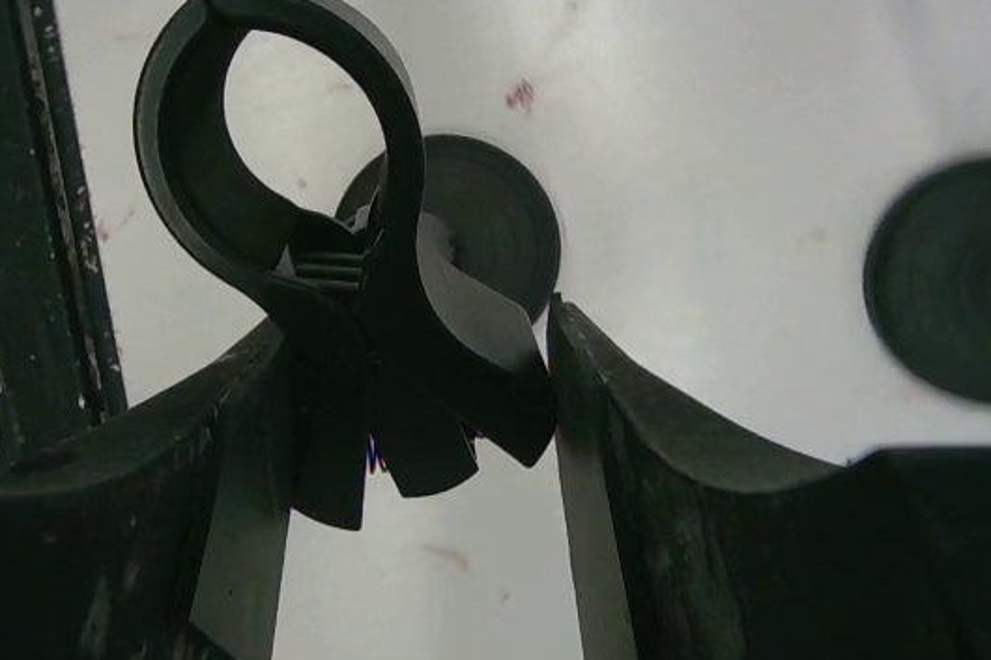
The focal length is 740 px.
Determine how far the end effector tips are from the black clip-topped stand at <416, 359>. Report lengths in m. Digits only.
0.02
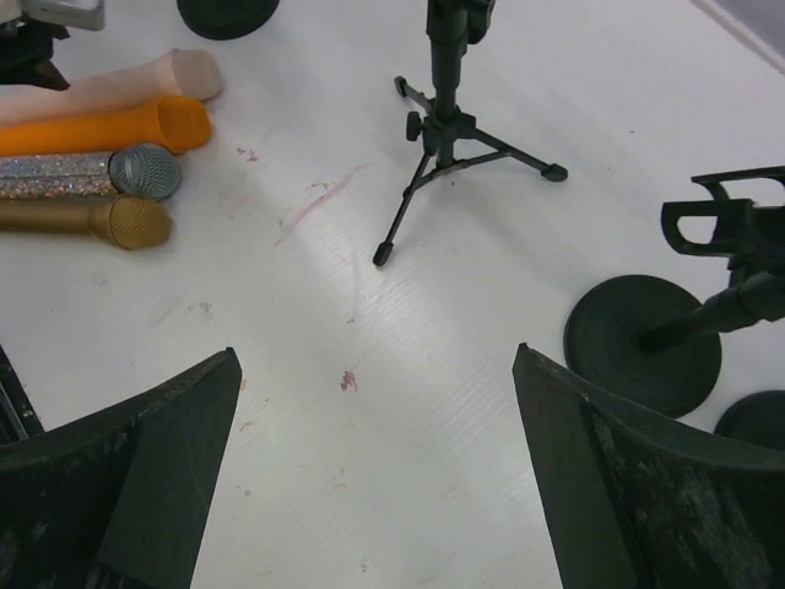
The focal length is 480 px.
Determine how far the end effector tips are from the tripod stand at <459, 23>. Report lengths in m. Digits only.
0.20
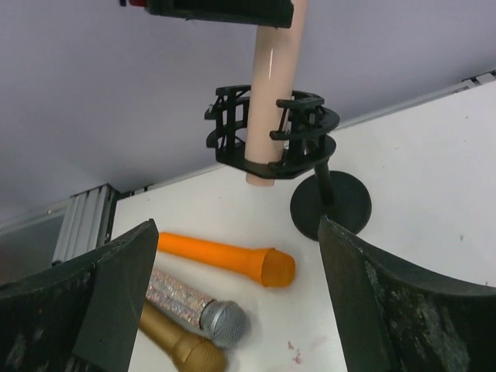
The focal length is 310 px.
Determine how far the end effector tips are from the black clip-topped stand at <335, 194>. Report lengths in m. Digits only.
0.30
